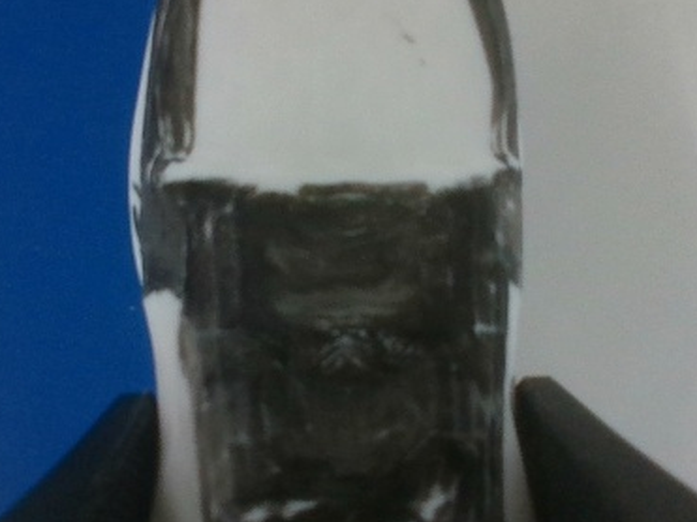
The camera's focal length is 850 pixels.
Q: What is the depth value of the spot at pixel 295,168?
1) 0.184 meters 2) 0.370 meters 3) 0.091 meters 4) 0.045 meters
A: 3) 0.091 meters
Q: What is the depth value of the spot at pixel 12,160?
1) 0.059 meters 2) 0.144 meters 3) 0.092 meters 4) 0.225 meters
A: 2) 0.144 meters
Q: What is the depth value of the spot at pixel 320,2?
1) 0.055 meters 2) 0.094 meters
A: 2) 0.094 meters
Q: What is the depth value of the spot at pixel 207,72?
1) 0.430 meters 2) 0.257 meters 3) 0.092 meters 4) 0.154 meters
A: 3) 0.092 meters
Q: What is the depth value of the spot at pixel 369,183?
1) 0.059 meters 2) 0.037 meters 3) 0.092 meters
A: 3) 0.092 meters
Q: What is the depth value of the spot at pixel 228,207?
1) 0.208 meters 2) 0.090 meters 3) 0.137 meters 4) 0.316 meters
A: 2) 0.090 meters
